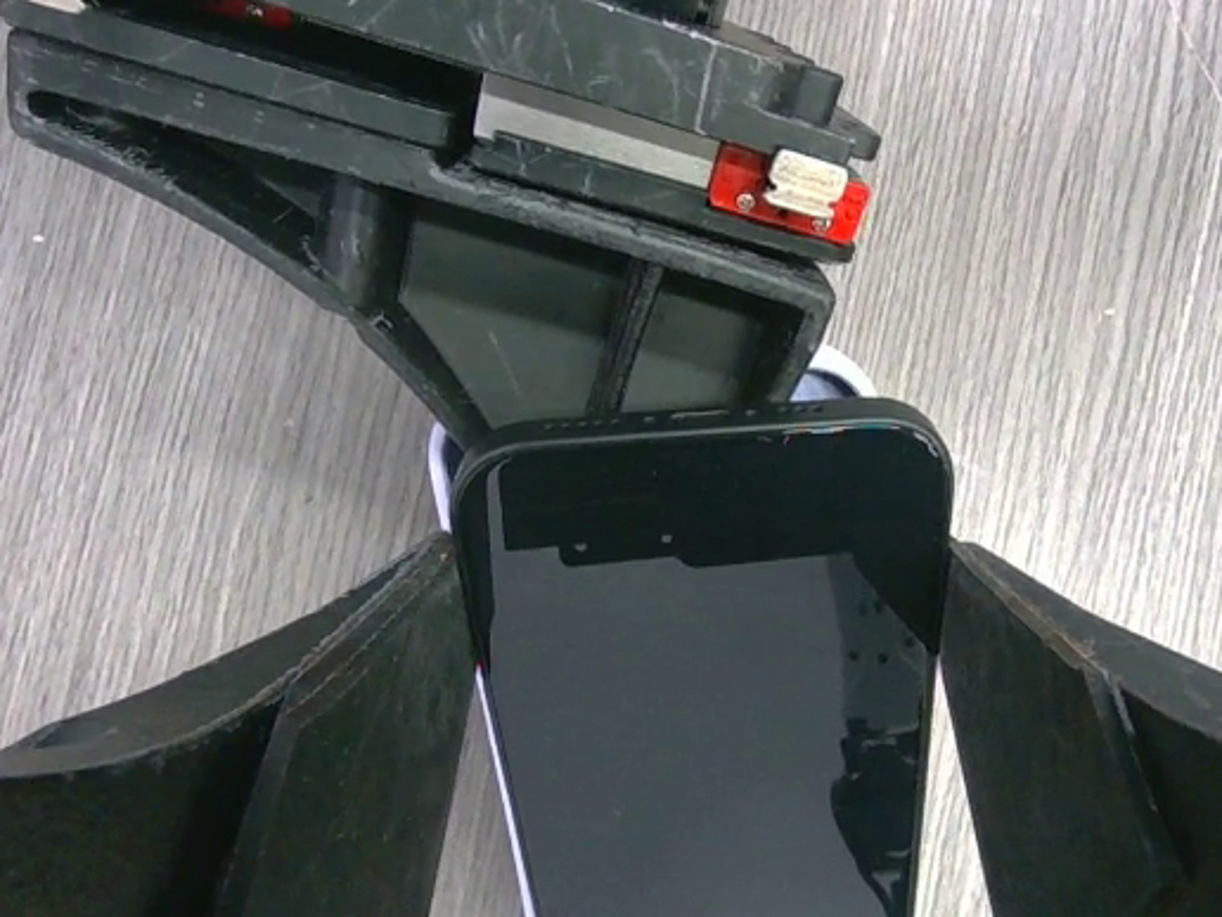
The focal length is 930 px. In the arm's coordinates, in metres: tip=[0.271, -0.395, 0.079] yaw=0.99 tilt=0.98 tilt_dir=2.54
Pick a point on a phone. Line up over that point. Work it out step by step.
Phone: at (706, 595)
Going straight down, the gripper lands at: (705, 556)
Gap right in the image: about -0.001 m
Gap up in the image: about -0.004 m
Image right, in the arm's axes = (cos(yaw), sin(yaw)) = (cos(0.99), sin(0.99)) = (0.549, 0.836)
Image up, in the arm's axes = (-sin(yaw), cos(yaw)) = (-0.836, 0.549)
Move = gap right * image right + gap up * image up = -0.001 * (0.549, 0.836) + (-0.004) * (-0.836, 0.549) = (0.003, -0.003) m
Target = tip + move = (0.271, -0.395) + (0.003, -0.003) = (0.274, -0.398) m
Length of the move = sqrt(0.003^2 + (-0.003)^2) = 0.004 m
Lined up before moving (within 0.02 m)? 0.004 < 0.02, so yes
